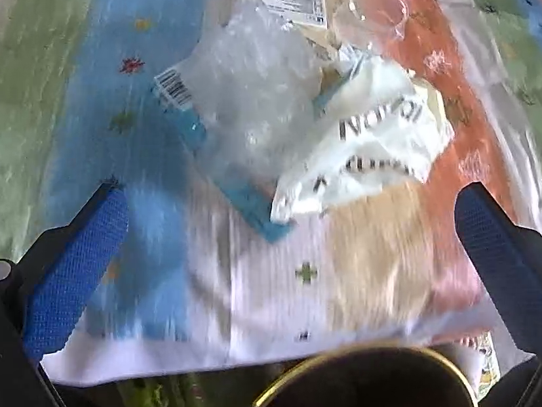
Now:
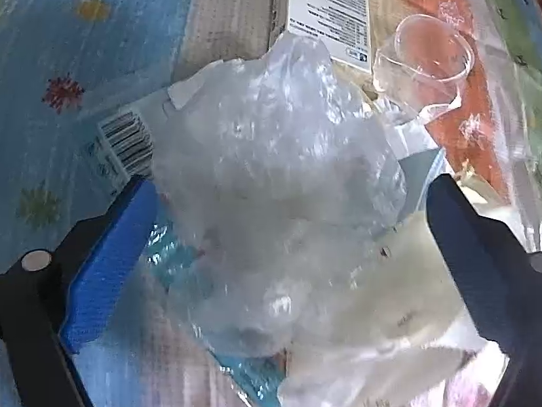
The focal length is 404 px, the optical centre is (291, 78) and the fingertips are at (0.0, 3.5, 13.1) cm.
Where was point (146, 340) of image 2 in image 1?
[187, 191]
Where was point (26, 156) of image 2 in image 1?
[113, 99]
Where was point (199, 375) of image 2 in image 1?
[222, 214]
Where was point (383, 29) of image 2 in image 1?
[339, 1]
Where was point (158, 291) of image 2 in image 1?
[192, 159]
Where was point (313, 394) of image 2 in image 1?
[302, 225]
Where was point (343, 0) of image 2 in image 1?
out of view
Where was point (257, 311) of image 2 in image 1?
[242, 150]
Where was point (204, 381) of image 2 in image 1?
[225, 219]
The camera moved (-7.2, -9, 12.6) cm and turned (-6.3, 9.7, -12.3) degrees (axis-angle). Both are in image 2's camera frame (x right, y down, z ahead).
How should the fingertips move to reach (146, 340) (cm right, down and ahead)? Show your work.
Match in image 1: (187, 191)
Lens distortion: too large to triangulate
Depth by eye ≈ 14.8 cm
Right of the camera ≈ -6.7 cm
Down from the camera ≈ 12.0 cm
Offset = (right, down, depth) - fingertips = (-6.7, 12.0, 14.8) - (0.0, 3.5, 13.1) = (-6.7, 8.5, 1.7) cm
Between the fingers? no
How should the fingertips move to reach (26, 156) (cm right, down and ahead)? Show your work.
Match in image 1: (113, 99)
Lens distortion: too large to triangulate
Depth by eye ≈ 15.9 cm
Right of the camera ≈ -12.6 cm
Down from the camera ≈ 3.7 cm
Offset = (right, down, depth) - fingertips = (-12.6, 3.7, 15.9) - (0.0, 3.5, 13.1) = (-12.6, 0.2, 2.8) cm
Between the fingers? no
